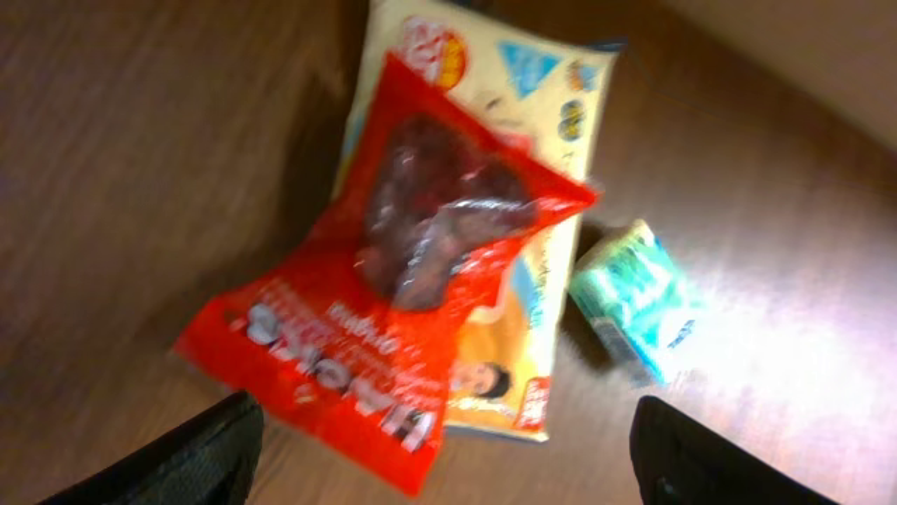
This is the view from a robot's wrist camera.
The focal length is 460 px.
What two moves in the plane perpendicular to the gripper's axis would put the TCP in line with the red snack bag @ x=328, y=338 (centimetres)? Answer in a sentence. It's 4.5 centimetres left and 3.2 centimetres down in the gripper's frame.
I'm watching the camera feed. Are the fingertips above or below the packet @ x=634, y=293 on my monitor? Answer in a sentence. In the shot, the fingertips are below the packet @ x=634, y=293.
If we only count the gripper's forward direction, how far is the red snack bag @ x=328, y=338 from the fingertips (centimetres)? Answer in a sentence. The red snack bag @ x=328, y=338 lies ahead of the gripper tips, along the gripper axis, by 7.3 centimetres.
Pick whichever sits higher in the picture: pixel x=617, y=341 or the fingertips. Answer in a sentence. In the picture, pixel x=617, y=341 appears higher than the fingertips.
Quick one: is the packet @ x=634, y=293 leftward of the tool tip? no
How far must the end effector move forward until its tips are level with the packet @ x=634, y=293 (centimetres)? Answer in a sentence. Looking down the gripper's axis, the fingertips are behind the packet @ x=634, y=293 by 13.9 centimetres.
